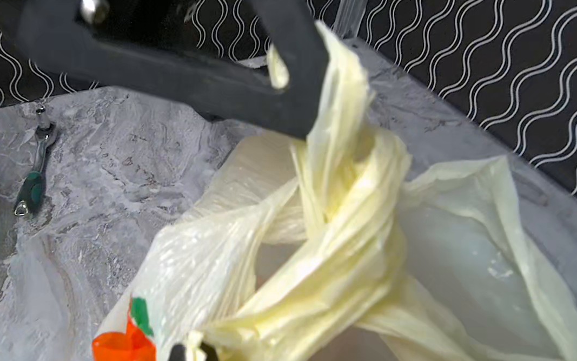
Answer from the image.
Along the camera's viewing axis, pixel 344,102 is 0.093m out.
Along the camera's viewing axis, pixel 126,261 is 0.357m out.
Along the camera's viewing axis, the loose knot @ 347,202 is 0.105m out.
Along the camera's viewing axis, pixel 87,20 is 0.078m out.
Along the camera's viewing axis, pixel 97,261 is 0.348m out.
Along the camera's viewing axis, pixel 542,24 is 0.582m out.
